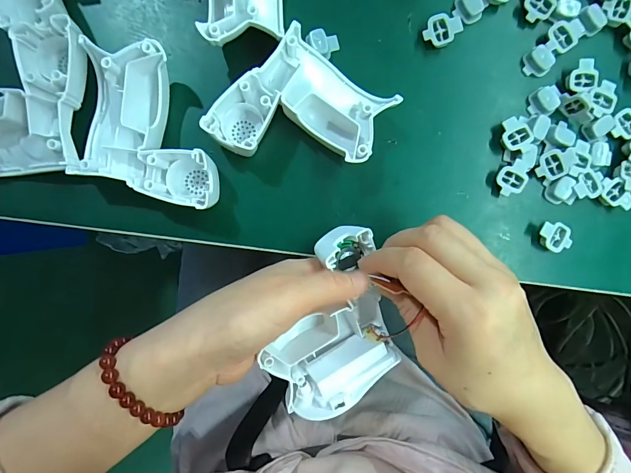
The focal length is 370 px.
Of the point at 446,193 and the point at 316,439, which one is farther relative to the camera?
the point at 316,439

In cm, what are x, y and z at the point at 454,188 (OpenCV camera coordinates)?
(10.6, -3.6, 28.0)

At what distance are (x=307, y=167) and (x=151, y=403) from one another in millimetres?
183

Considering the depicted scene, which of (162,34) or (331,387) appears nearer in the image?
(331,387)

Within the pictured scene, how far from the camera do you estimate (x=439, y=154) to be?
0.281 metres

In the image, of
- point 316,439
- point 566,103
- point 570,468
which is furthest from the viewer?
point 316,439

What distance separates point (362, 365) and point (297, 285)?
8.4 cm

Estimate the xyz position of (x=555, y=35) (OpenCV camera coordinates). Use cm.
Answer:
(18.0, -15.1, 27.5)

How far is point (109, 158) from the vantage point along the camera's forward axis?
249mm

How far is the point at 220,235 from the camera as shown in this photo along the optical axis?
0.906 ft

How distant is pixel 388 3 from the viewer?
0.912 feet

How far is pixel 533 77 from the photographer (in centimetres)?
28.1

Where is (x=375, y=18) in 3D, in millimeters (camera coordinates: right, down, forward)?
(46, -165, 278)

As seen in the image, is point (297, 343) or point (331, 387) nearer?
point (331, 387)

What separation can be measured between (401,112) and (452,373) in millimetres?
187

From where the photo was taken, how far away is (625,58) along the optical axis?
11.19 inches

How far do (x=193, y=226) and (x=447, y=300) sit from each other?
18.6cm

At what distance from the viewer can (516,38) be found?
281 mm

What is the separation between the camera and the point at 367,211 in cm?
27.8

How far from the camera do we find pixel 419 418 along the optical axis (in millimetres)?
327

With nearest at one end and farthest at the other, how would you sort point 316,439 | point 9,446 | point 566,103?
point 9,446
point 566,103
point 316,439

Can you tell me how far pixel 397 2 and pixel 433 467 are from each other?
32.1 cm

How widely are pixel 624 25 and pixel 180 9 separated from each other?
0.333 m
